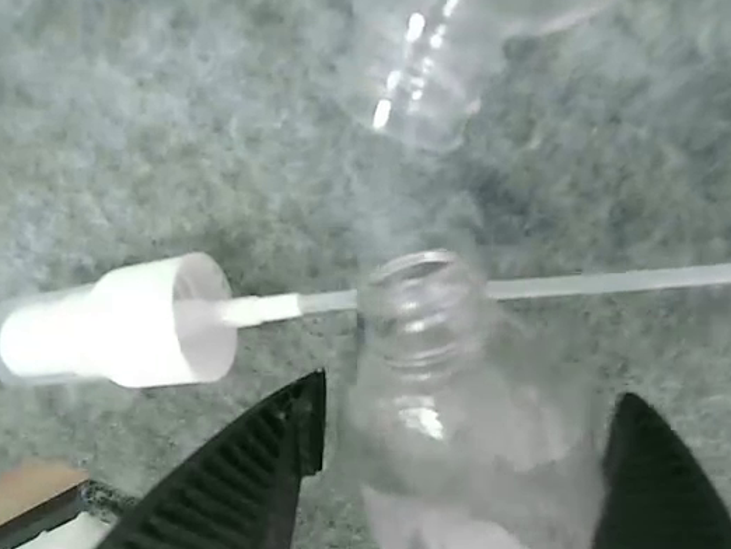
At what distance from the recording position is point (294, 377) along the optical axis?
0.132 m

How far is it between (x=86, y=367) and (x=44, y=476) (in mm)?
62

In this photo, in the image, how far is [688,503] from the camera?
3.62 inches

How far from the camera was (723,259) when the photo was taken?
0.357 feet

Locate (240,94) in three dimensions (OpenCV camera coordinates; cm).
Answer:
(-2.1, -3.0, 10.7)

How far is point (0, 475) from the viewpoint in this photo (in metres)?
0.161

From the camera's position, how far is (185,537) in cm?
8.9

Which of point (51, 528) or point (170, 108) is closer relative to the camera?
point (170, 108)

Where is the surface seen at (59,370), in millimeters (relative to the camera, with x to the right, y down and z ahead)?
(-56, 18, 118)

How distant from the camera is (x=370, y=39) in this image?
3.96 inches

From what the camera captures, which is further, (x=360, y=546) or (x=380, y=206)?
(x=360, y=546)

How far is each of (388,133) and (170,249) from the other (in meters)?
0.048

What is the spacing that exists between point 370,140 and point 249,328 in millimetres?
47

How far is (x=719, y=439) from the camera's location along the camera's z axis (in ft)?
0.412

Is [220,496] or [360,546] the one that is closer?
[220,496]

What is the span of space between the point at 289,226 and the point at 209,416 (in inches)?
2.06

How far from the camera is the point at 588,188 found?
0.349 ft

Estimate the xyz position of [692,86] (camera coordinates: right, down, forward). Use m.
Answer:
(0.051, -0.029, 0.097)

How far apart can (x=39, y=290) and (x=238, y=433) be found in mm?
55

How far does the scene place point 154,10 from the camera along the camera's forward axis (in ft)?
0.338

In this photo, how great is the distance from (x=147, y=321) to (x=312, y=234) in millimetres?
32
